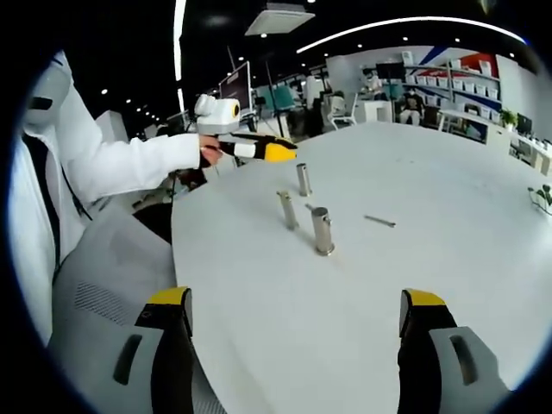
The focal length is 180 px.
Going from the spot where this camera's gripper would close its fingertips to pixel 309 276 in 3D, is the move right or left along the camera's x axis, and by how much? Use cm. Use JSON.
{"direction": "right", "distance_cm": 2.3}

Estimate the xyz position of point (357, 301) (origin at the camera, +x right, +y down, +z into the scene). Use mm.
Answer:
(74, 94, 166)

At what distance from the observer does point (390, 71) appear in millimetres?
2379

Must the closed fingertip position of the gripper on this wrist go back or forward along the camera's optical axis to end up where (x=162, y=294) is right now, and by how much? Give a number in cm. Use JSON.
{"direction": "back", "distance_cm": 4.6}

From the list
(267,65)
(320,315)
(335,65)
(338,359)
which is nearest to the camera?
(338,359)

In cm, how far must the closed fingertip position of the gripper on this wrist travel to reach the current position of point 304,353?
7.2

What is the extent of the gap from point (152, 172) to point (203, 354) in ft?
0.964

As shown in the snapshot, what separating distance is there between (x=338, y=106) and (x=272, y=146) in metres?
3.377

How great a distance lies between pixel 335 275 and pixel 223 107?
0.303 m

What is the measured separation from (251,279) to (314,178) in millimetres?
286

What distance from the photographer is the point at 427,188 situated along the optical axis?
29.1 cm

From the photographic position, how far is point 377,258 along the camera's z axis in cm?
20.3

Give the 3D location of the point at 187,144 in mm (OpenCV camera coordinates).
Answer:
(-176, -120, 277)

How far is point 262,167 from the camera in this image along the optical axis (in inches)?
22.79

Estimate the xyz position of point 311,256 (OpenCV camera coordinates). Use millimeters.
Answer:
(33, 59, 234)

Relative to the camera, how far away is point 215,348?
14.7 cm

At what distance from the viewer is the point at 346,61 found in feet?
12.226

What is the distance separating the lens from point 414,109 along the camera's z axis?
2968 mm

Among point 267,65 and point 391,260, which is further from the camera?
point 267,65

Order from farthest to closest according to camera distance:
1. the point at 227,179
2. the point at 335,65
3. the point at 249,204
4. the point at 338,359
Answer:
the point at 335,65 > the point at 227,179 > the point at 249,204 > the point at 338,359

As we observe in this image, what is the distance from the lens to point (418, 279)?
0.159 meters

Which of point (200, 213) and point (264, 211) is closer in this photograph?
point (264, 211)

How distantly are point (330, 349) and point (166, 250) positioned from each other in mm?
342

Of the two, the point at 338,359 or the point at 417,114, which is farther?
the point at 417,114

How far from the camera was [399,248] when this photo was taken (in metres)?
0.203

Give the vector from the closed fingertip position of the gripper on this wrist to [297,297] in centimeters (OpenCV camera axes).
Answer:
(0.9, 3.4, 6.2)

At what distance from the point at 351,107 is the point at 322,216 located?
8.327ft
